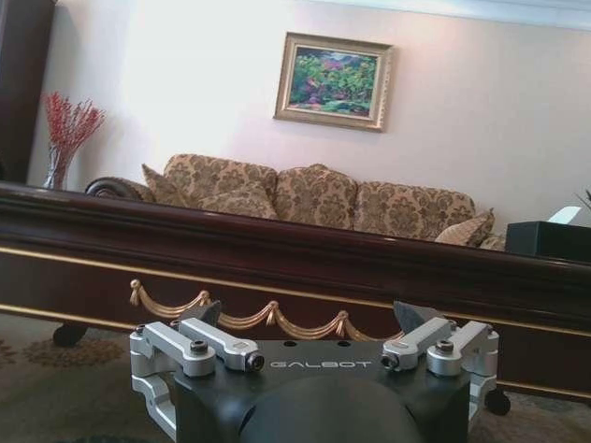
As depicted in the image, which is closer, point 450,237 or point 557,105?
point 450,237

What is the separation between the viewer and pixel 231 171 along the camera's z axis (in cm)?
237.2

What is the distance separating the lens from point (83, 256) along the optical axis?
0.572m

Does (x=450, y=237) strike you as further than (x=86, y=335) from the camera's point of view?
Yes

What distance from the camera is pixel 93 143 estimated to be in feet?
8.900

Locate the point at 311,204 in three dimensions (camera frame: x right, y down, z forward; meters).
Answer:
(0.103, -0.110, 2.329)

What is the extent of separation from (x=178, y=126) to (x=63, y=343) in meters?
1.845

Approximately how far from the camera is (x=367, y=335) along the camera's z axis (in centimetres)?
55.4

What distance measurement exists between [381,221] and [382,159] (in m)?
0.591

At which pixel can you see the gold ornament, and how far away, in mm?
(272,308), 561 mm

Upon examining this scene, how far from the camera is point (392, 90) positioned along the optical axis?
105.58 inches

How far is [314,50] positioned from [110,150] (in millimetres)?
1688

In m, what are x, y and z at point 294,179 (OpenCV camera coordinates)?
(-0.009, -0.271, 2.389)

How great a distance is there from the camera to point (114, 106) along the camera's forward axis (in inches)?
107.29

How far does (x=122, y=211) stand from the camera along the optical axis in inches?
21.41

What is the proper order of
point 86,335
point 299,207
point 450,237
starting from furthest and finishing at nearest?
point 299,207 → point 450,237 → point 86,335

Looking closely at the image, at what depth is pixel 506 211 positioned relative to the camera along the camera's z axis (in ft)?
8.551

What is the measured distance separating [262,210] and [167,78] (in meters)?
1.397
